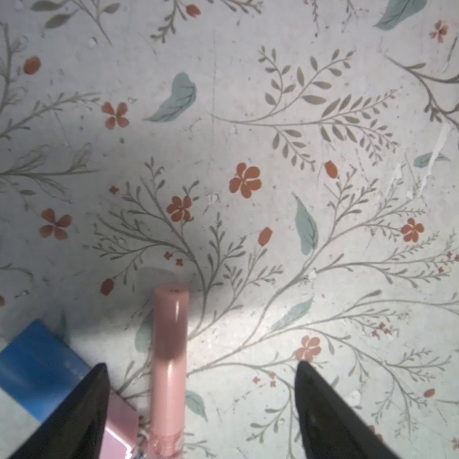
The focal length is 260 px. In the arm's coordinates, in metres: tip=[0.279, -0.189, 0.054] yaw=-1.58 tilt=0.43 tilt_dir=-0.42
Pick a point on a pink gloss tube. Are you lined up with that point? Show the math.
Pink gloss tube: at (170, 295)
Where the gripper would land: (187, 333)
Offset right in the image ~ -0.008 m
Offset up in the image ~ 0.019 m
Image right, in the arm's axes = (cos(yaw), sin(yaw)) = (cos(-1.58), sin(-1.58)) = (-0.009, -1.000)
Image up, in the arm's axes = (-sin(yaw), cos(yaw)) = (1.000, -0.009)
Move = offset right * image right + offset up * image up = -0.008 * (-0.009, -1.000) + 0.019 * (1.000, -0.009) = (0.019, 0.008) m
Goal = tip + move = (0.279, -0.189) + (0.019, 0.008) = (0.298, -0.181) m
Length of the move = sqrt(0.019**2 + 0.008**2) = 0.021 m
Lined up (within 0.02 m)? 0.021 >= 0.02, so no
